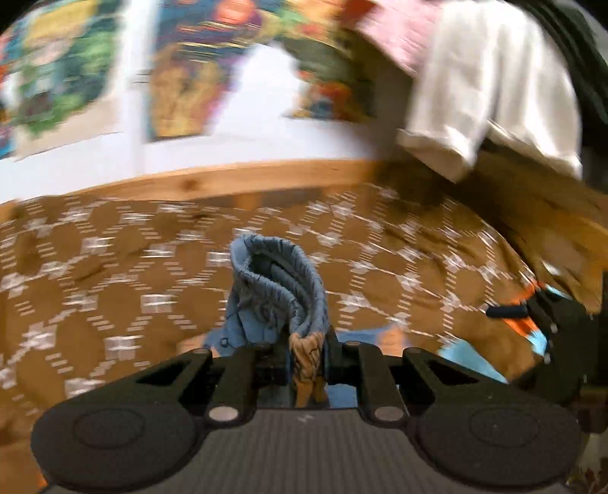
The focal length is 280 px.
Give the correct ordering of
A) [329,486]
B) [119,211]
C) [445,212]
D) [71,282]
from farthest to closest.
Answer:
1. [445,212]
2. [119,211]
3. [71,282]
4. [329,486]

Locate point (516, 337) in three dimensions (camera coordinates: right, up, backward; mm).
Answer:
(300, -105, -311)

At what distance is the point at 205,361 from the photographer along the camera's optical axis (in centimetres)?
8.5

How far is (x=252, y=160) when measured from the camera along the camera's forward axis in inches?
21.98

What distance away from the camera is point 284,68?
1.613 ft

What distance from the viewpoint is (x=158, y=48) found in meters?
0.364

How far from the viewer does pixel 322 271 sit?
41.0 centimetres

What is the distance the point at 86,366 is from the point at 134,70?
1.670ft

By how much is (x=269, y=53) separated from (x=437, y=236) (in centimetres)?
49.5

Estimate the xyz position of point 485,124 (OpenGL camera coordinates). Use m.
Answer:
(0.294, 0.228, -0.353)

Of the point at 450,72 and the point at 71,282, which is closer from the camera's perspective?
the point at 71,282

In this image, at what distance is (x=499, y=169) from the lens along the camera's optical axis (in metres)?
0.545

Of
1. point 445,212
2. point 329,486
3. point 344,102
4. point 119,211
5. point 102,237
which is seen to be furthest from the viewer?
point 344,102

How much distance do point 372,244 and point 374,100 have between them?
39.7 centimetres

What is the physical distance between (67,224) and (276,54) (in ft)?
1.659

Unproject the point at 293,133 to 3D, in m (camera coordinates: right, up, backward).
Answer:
(-0.029, 0.283, -0.569)

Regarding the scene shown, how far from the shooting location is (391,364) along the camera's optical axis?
90 millimetres

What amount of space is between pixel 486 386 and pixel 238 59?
0.615m

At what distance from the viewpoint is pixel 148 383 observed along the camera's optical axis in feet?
0.234

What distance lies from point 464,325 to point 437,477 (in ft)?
1.293

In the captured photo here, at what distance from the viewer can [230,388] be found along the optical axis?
0.070 metres

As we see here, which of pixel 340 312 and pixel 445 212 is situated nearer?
pixel 340 312

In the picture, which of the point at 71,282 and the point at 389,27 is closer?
the point at 71,282
